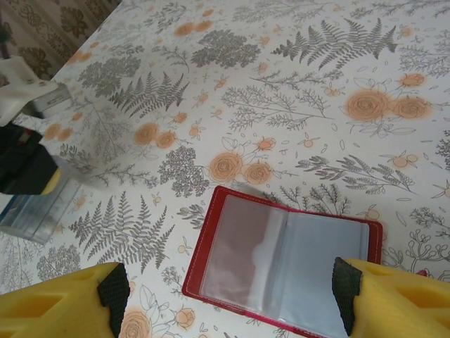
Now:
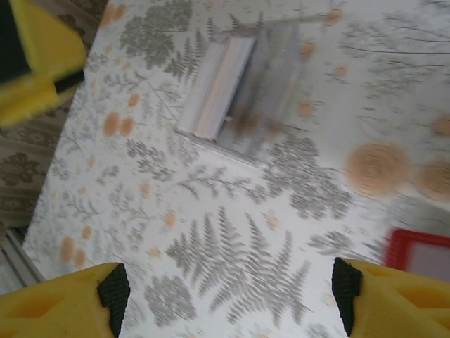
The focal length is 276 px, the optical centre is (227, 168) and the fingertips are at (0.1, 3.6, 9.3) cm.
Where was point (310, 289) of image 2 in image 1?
[171, 243]
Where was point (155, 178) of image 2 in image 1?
[78, 172]
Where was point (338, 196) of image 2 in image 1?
[202, 182]
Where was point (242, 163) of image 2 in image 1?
[147, 161]
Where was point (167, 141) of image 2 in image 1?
[96, 146]
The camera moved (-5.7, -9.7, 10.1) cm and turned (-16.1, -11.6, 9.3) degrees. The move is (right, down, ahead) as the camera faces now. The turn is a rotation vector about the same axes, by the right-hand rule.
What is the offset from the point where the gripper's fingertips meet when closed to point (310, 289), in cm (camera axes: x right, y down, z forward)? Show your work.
Same point in image 1: (171, 243)
Lens distortion: small
With the camera's turn undone = (171, 243) rotated by (16.1, 11.6, -9.3) degrees = (235, 166)
Parallax in y = 166 - 289 = -123 px
Pixels from centre = 166 - 168 = -2 px
Depth = (focal length · move down - pixels from centre · move ahead) / parallax = (276 · (-9.7) - (-2) · 10.1) / (-123) = (-2677.2 - (-20.2)) / (-123) = -2657 / (-123) = 21.6 cm
Right of the camera ≈ 6.6 cm
Down from the camera ≈ 9.6 cm
Offset = (right, down, depth) - fingertips = (6.6, 9.6, 21.6) - (0.1, 3.6, 9.3) = (6.5, 6.0, 12.3) cm
Between the fingers? no
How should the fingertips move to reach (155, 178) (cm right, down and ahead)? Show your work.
Same point in image 1: (78, 172)
Lens distortion: small
With the camera's turn undone = (78, 172) rotated by (16.1, 11.6, -9.3) degrees = (138, 114)
Parallax in y = 114 - 178 = -64 px
Pixels from centre = 114 - 168 = -54 px
Depth = (focal length · move down - pixels from centre · move ahead) / parallax = (276 · (-9.7) - (-54) · 10.1) / (-64) = (-2677.2 - (-545.4)) / (-64) = -2131.8 / (-64) = 33.3 cm
Right of the camera = (x - centre x) · depth / focal length = (155 - 227) · 33.3 / 276 = -8.7 cm
Down from the camera = (y - centre y) · depth / focal length = (178 - 168) · 33.3 / 276 = 1.2 cm
Offset = (right, down, depth) - fingertips = (-8.7, 1.2, 33.3) - (0.1, 3.6, 9.3) = (-8.8, -2.4, 24.0) cm
Between the fingers? no
